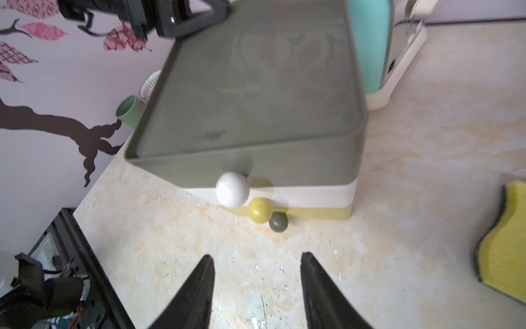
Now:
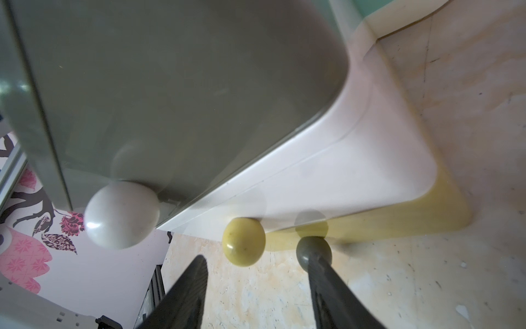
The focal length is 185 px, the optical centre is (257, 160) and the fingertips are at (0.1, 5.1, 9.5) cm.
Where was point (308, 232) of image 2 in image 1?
[278, 209]
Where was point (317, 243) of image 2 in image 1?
[283, 217]
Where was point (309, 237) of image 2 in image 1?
[278, 212]
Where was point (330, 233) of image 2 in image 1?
[289, 211]
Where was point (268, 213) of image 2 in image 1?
[273, 197]
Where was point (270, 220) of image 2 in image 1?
[272, 201]
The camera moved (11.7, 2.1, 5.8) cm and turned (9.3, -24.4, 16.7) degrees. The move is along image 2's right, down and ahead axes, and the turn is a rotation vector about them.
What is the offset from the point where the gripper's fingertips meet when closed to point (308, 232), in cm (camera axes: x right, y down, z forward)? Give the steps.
Same point in image 1: (278, 209)
Lens distortion: small
Corrected for the turn = (278, 209) rotated by (-9.3, 24.4, -16.7) degrees = (394, 232)
Parallax in x = 394 - 308 = 86 px
Pixels from centre = 394 - 257 = 137 px
Depth = (focal length * move right - pixels from centre * move ahead) / parallax = (185 * 11.7 - 137 * 5.8) / 86 = (2164.5 - 794.6) / 86 = 1369.9 / 86 = 15.9 cm
Right of the camera ~ 4.3 cm
Down from the camera ~ 5.8 cm
Offset = (right, down, depth) - fingertips = (4.3, 5.8, 15.9) - (0.1, 5.1, 9.5) = (4.2, 0.7, 6.4) cm
Between the fingers? no
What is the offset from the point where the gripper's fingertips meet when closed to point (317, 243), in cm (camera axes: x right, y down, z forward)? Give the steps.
Same point in image 1: (283, 217)
Lens distortion: small
Corrected for the turn = (283, 217) rotated by (-9.3, 24.4, -16.7) degrees = (406, 241)
Parallax in x = 406 - 317 = 89 px
Pixels from centre = 406 - 257 = 149 px
Depth = (focal length * move right - pixels from centre * move ahead) / parallax = (185 * 11.7 - 149 * 5.8) / 89 = (2164.5 - 864.2) / 89 = 1300.3 / 89 = 14.6 cm
Right of the camera ~ 4.7 cm
Down from the camera ~ 6.2 cm
Offset = (right, down, depth) - fingertips = (4.7, 6.2, 14.6) - (0.1, 5.1, 9.5) = (4.6, 1.1, 5.1) cm
Between the fingers? no
